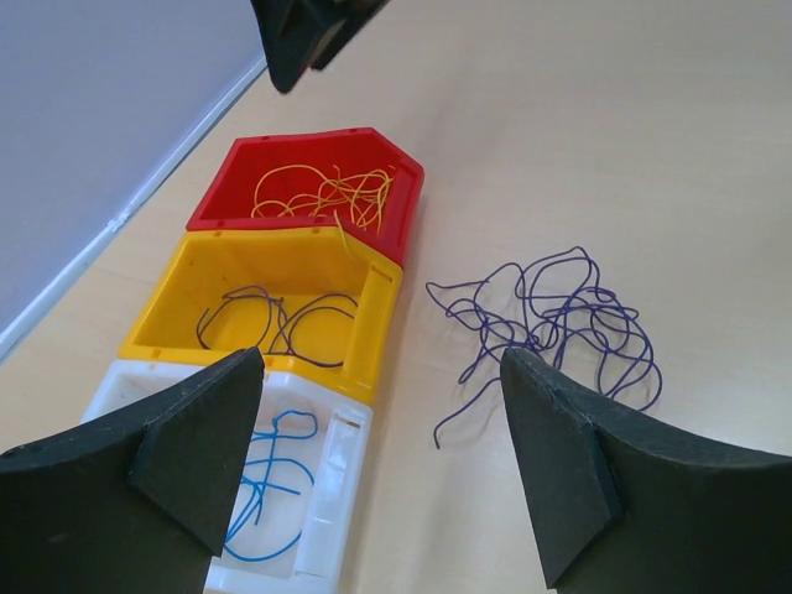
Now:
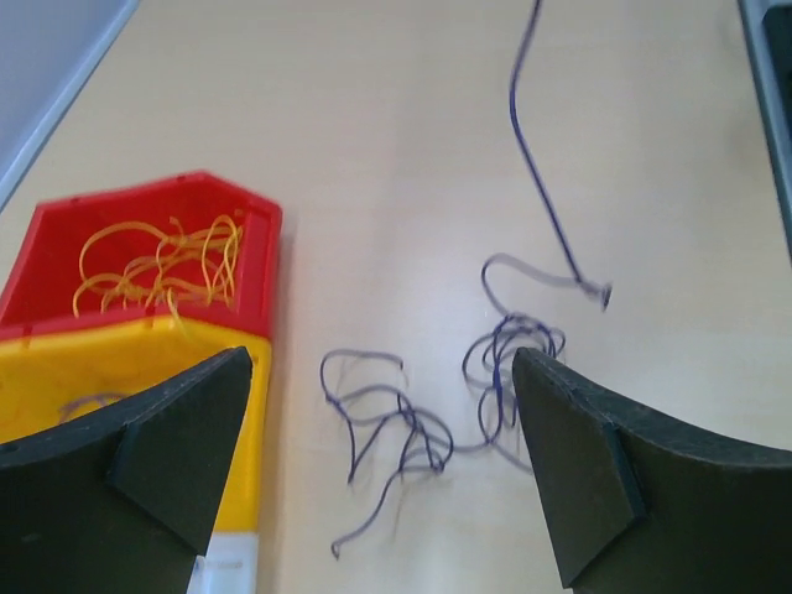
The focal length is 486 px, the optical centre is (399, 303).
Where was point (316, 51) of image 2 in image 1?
[467, 57]
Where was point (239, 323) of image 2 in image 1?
[382, 249]
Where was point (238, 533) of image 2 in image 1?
[360, 403]
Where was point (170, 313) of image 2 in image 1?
[335, 225]
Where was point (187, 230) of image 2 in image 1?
[345, 177]
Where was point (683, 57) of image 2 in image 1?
out of view
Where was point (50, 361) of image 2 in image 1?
[230, 252]
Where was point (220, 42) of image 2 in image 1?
[384, 43]
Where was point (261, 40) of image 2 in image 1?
[420, 44]
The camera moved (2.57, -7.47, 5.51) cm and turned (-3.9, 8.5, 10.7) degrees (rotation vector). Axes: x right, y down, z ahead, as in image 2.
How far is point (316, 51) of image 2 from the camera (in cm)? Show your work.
Same point in image 1: (467, 57)
Lens distortion: small
With the camera's turn undone = (467, 57) rotated by (3.9, -8.5, -10.7) degrees = (345, 13)
Shift in y = 13 - 51 = -38 px
Pixels from centre = 13 - 303 = -290 px
Depth = (focal length * move down - pixels from centre * move ahead) / shift = (486 * (-7.47) - (-290) * 5.51) / (-38) = (-3630.42 - (-1597.9)) / (-38) = -2032.52 / (-38) = 53.5 cm
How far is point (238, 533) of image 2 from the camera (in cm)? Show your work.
Same point in image 1: (360, 403)
Lens distortion: small
With the camera's turn undone = (360, 403) rotated by (3.9, -8.5, -10.7) degrees = (304, 383)
Shift in y = 383 - 533 = -150 px
Pixels from centre = 383 - 303 = 80 px
Depth = (focal length * move down - pixels from centre * move ahead) / shift = (486 * (-7.47) - 80 * 5.51) / (-150) = (-3630.42 - 440.8) / (-150) = -4071.22 / (-150) = 27.1 cm
